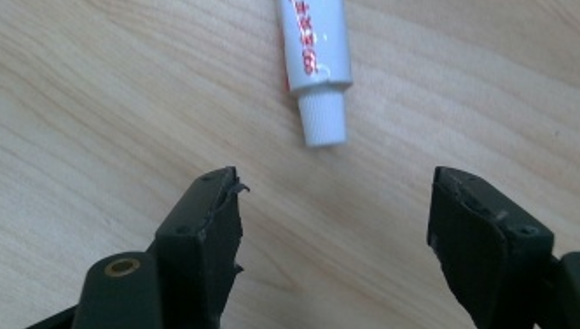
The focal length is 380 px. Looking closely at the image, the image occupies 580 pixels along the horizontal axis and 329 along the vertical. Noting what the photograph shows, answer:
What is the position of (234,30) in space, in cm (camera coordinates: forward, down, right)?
(13.0, -4.5, -1.8)

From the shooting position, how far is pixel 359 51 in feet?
0.44

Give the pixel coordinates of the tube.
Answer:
[311,44]

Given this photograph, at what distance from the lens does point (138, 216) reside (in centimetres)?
13.3

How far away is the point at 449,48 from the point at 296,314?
0.11 m

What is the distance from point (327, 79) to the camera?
11.3cm

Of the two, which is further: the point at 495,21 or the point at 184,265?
the point at 495,21

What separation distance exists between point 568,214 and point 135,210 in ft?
0.53

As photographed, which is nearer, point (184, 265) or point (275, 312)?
point (184, 265)

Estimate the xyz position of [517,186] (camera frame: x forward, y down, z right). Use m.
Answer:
(0.139, 0.008, 0.086)

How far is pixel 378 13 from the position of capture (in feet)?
0.43

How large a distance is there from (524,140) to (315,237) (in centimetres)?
8.6

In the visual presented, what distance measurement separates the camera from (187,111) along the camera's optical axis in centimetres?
13.1

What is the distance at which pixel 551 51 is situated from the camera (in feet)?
0.45

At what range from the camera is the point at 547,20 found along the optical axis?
13.5cm

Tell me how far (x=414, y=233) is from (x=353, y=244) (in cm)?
2.3

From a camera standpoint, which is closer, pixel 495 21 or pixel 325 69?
pixel 325 69

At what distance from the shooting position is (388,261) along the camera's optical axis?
0.455ft
